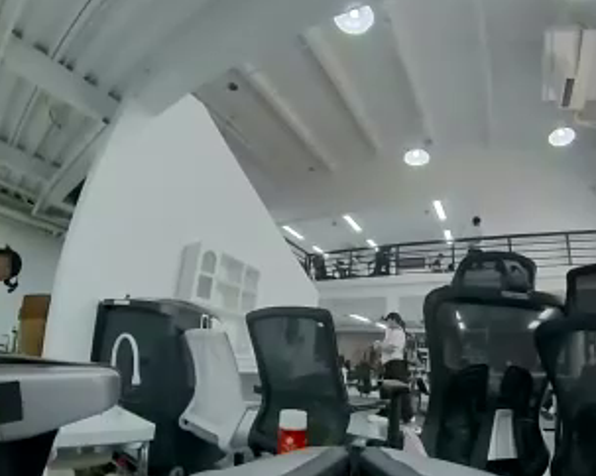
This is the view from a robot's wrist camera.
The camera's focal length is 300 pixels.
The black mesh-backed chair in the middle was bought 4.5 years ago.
> distance from camera to pixel (x=524, y=120) in feet? No need to be exact.
14
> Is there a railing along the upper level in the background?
Yes, a dark railing runs along the upper level.
> Between pixel (x=419, y=162) and the can at (x=292, y=429), how far is it in feet? No need to be exact.
19
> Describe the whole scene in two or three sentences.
This is a large indoor workspace with a high ceiling, bright lights and a railed upper level. Several office chairs stand in the foreground, along with a red container with a white top. A person in a light top and dark bottoms stands farther back, near a tall white angled wall and white shelving.
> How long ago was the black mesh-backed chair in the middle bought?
4.5 years ago
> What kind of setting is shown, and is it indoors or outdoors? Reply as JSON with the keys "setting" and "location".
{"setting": "open office or workshop", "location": "indoors"}
